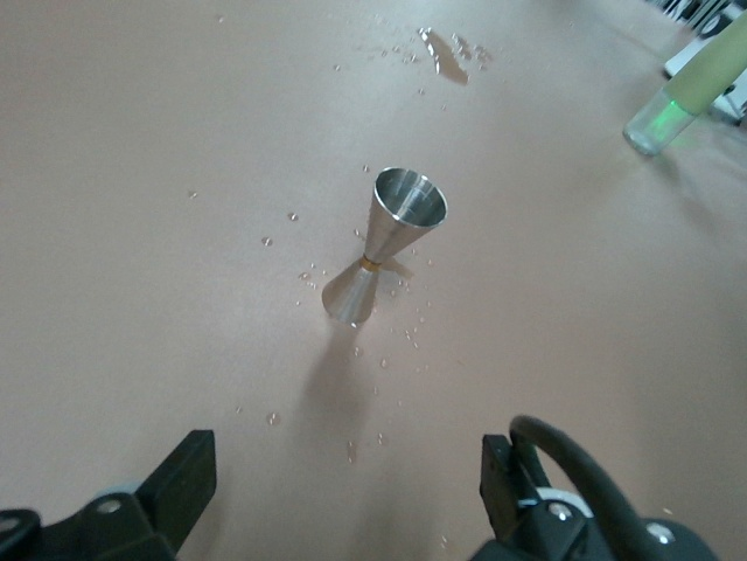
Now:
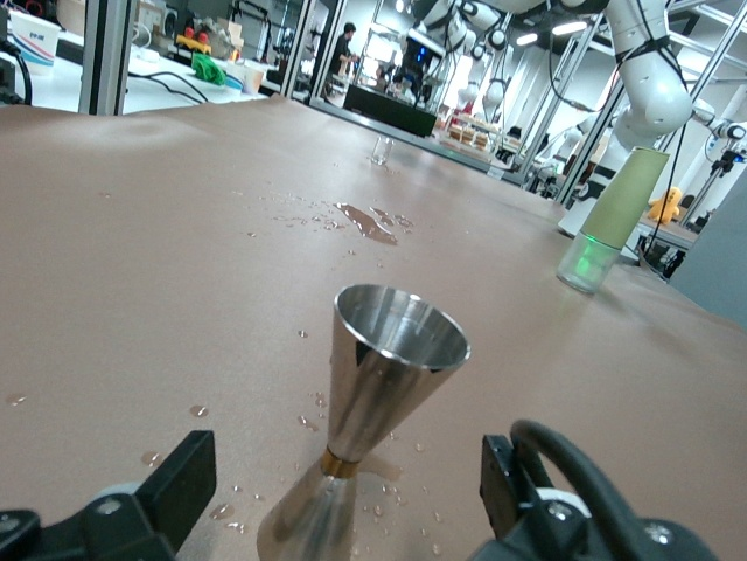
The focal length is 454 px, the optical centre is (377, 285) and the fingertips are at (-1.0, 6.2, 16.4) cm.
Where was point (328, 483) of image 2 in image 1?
[362, 272]
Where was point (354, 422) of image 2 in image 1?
[377, 245]
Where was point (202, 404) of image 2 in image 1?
[294, 212]
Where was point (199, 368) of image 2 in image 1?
[292, 187]
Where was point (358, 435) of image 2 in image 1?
[380, 251]
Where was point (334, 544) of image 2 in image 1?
[362, 304]
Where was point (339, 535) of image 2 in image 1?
[365, 301]
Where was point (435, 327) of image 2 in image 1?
[434, 199]
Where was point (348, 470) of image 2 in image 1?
[374, 267]
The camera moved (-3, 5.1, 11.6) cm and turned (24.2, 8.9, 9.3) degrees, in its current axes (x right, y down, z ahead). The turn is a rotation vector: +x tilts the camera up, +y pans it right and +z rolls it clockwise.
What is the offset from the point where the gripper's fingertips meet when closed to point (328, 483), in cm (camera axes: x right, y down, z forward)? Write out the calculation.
Same point in image 1: (362, 272)
Lens distortion: small
Without the rotation = (362, 272) rotated by (-24.2, -8.9, -9.3) degrees = (300, 484)
Shift in x = 300 − 328 = -28 px
Pixels from centre = 300 − 377 = -77 px
Depth = (focal length × move right − pixels from centre × move ahead) ÷ shift = (454 × (-3) − (-77) × 11.6) ÷ (-28) = (-1362 − (-893.2)) ÷ (-28) = -468.8 ÷ (-28) = 16.7 cm
Right of the camera = (x − centre x) × depth ÷ focal length = (328 − 377) × 16.7 ÷ 454 = -1.8 cm
Down from the camera = (y − centre y) × depth ÷ focal length = (483 − 285) × 16.7 ÷ 454 = 7.3 cm
From the fingertips = (right, down, depth) − fingertips = (-1.8, 7.3, 16.7) − (-1.0, 6.2, 16.4) = (-0.8, 1.1, 0.3) cm
Between the fingers? maybe
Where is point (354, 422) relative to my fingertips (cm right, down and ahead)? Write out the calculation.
Same point in image 1: (377, 245)
Lens distortion: small
Without the rotation = (377, 245) rotated by (-24.2, -8.9, -9.3) degrees = (313, 450)
Shift in x = 313 − 354 = -41 px
Pixels from centre = 313 − 377 = -64 px
Depth = (focal length × move right − pixels from centre × move ahead) ÷ shift = (454 × (-3) − (-64) × 11.6) ÷ (-41) = (-1362 − (-742.4)) ÷ (-41) = -619.6 ÷ (-41) = 15.1 cm
Right of the camera = (x − centre x) × depth ÷ focal length = (354 − 377) × 15.1 ÷ 454 = -0.8 cm
Down from the camera = (y − centre y) × depth ÷ focal length = (422 − 285) × 15.1 ÷ 454 = 4.6 cm
From the fingertips = (right, down, depth) − fingertips = (-0.8, 4.6, 15.1) − (-1.0, 6.2, 16.4) = (0.2, -1.6, -1.3) cm
Between the fingers? maybe
